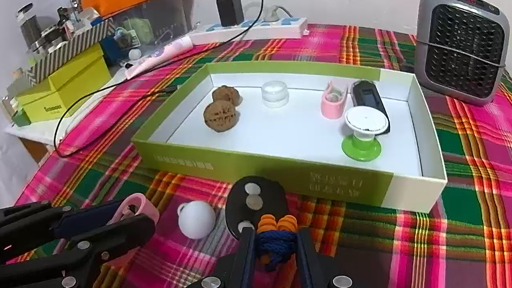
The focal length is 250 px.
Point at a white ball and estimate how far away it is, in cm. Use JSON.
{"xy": [196, 219], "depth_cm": 14.6}
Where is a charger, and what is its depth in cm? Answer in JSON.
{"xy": [229, 11], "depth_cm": 41.6}
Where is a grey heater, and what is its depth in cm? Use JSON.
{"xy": [460, 43], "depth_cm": 18.5}
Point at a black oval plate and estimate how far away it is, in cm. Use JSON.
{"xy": [254, 205], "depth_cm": 14.7}
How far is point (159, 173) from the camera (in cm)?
20.8
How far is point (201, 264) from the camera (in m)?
0.148
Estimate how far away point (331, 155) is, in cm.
19.6
